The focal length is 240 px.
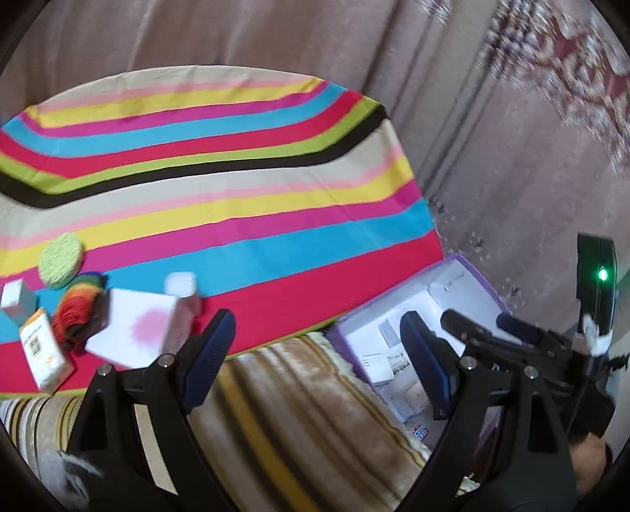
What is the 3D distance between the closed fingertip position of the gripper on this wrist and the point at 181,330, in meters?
0.114

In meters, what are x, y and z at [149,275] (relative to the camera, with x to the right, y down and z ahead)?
(-0.182, 0.031, 0.214)

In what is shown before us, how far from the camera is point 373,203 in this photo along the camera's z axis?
17.23 inches

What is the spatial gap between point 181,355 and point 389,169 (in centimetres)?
46.2

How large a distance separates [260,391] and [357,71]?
69.4cm

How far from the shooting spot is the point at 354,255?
326 mm

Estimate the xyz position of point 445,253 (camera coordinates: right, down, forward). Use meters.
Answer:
(0.621, 0.034, 1.068)

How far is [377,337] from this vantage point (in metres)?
0.358

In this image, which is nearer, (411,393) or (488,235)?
(411,393)

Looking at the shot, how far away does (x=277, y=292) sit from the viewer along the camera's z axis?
25.1cm

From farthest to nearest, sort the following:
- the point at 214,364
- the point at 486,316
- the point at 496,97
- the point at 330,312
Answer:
the point at 496,97, the point at 486,316, the point at 330,312, the point at 214,364

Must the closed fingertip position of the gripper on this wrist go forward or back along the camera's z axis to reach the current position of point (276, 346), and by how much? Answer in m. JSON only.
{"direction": "forward", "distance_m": 0.064}

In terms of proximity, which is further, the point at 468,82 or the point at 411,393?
the point at 468,82

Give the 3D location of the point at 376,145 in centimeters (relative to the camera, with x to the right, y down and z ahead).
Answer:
(11.9, -20.6, 45.4)

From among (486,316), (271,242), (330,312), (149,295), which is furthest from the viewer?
(486,316)

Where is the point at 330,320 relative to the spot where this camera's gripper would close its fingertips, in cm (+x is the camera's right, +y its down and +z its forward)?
(1.3, 4.3, 11.6)

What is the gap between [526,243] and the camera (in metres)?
0.691

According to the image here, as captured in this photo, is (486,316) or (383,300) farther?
(486,316)

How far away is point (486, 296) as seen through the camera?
0.357 m

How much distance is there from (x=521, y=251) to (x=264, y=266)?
980 mm

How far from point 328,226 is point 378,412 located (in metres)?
0.258

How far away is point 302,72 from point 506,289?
1090mm

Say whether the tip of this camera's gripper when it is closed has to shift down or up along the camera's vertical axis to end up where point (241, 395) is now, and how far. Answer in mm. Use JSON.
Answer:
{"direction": "down", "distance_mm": 64}

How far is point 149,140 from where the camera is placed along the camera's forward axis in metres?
0.381

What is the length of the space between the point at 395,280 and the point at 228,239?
22.3cm

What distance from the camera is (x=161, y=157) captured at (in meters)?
0.367

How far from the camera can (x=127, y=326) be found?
0.134 metres
